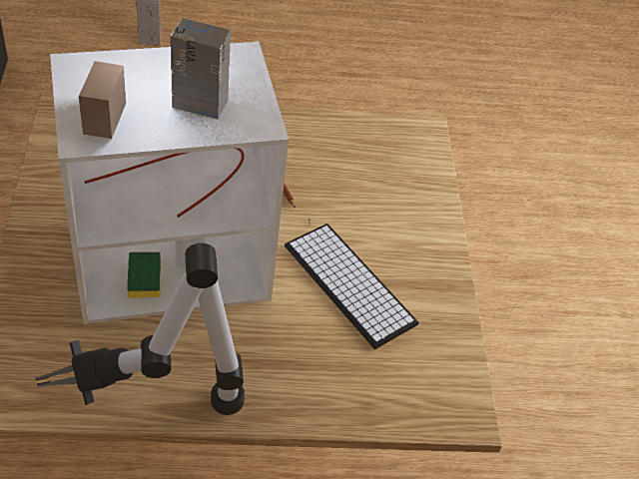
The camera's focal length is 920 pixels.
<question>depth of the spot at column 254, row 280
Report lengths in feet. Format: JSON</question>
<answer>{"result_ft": 7.1}</answer>
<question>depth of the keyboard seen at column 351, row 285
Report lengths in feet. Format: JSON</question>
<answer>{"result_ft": 7.1}</answer>
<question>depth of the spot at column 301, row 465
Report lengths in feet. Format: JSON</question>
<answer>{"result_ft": 8.5}</answer>
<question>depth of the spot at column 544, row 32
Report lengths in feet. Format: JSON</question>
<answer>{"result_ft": 13.4}</answer>
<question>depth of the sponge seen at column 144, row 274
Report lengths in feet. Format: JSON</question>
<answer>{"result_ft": 6.9}</answer>
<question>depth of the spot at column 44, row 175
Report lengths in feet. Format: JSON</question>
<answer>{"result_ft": 7.6}</answer>
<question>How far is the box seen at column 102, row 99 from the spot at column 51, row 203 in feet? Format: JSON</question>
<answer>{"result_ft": 2.3}</answer>
